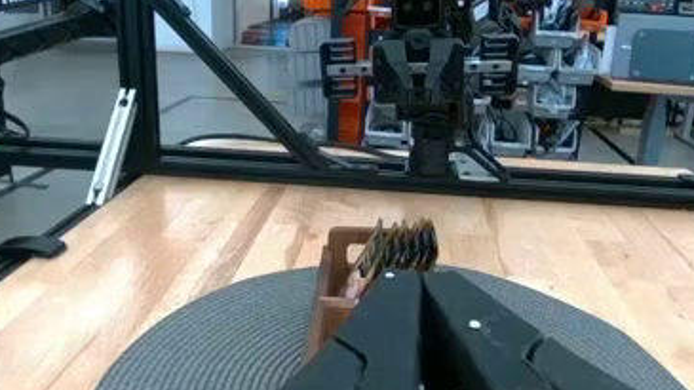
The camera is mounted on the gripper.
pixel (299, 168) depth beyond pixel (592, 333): 30.3cm.
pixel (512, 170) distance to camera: 77.8cm.
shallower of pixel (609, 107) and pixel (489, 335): Pixel (489, 335).
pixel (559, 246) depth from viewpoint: 60.9cm.
